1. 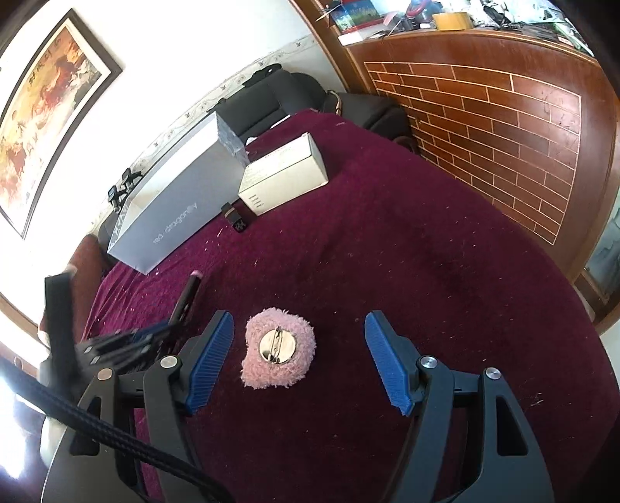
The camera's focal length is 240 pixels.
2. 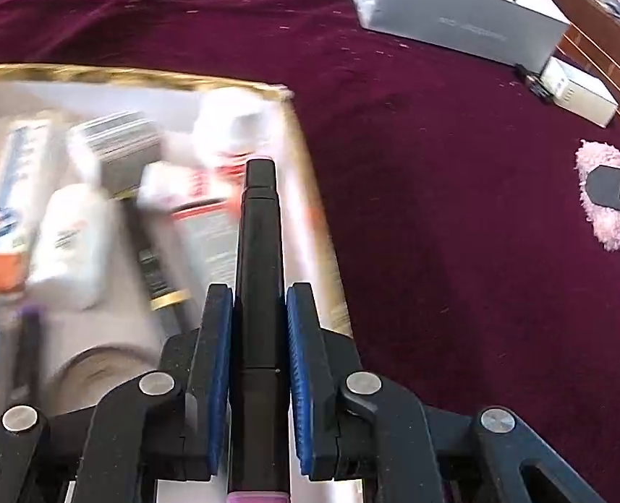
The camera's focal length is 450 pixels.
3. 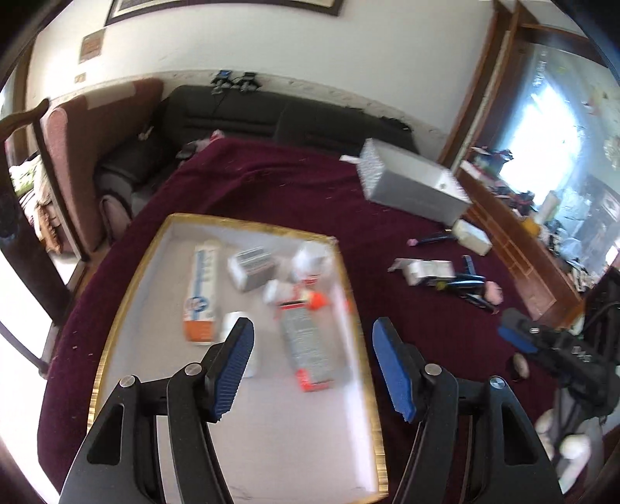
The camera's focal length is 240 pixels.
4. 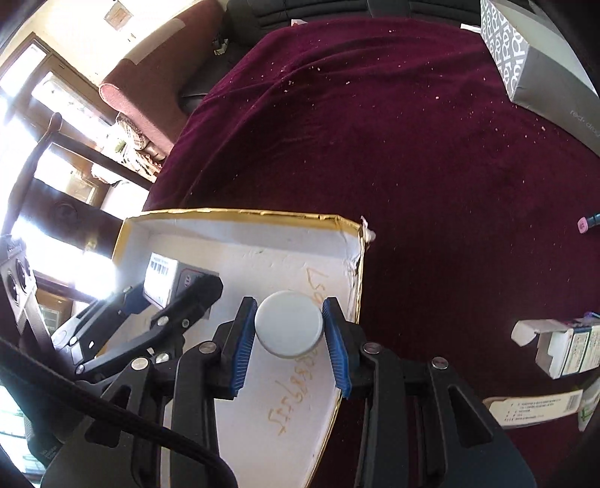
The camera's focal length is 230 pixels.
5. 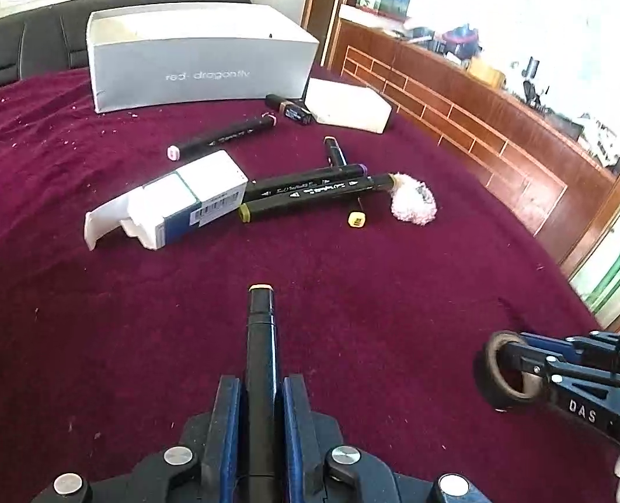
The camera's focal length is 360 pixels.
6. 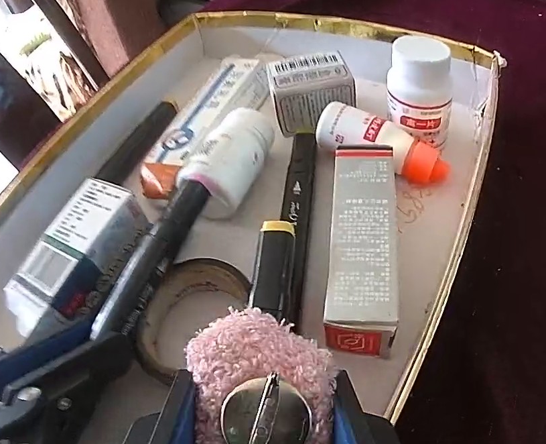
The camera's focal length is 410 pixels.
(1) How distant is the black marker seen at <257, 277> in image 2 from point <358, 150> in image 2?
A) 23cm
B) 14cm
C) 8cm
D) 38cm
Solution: A
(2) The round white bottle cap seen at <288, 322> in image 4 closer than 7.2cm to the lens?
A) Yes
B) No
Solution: B
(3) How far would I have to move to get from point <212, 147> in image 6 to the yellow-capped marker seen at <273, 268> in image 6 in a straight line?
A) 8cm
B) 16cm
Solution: A
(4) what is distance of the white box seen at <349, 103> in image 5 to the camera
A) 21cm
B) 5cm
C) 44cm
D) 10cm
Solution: C
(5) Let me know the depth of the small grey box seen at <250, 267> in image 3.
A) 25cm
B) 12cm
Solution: A
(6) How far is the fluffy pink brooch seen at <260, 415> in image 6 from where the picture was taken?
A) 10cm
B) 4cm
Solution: A
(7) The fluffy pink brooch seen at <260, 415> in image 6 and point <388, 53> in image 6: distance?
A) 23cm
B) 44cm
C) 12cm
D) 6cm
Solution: A
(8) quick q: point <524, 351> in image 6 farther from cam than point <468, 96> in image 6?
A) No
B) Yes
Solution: A
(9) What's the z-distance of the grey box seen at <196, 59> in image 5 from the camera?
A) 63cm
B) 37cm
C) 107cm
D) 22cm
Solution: B
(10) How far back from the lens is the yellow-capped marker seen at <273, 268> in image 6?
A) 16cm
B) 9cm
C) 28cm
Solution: A
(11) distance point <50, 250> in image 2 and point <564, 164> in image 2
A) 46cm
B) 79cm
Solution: A
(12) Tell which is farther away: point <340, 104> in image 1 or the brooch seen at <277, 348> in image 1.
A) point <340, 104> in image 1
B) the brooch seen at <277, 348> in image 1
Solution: A
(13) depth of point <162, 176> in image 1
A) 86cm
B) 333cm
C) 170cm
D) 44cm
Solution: D
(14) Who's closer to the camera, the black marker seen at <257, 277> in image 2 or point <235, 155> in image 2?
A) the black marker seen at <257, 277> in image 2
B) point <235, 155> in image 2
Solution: A
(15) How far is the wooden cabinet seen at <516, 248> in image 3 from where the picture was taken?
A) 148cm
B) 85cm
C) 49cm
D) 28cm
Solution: B
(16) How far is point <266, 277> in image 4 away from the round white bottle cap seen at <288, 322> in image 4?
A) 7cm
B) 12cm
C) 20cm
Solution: A
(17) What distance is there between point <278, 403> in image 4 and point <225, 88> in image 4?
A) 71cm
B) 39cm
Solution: B
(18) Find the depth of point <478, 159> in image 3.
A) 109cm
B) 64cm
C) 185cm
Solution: A
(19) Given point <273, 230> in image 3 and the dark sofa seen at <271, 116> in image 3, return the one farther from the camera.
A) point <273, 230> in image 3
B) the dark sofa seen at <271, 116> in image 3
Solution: B
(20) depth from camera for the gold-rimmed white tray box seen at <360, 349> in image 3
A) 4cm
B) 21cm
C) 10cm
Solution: B
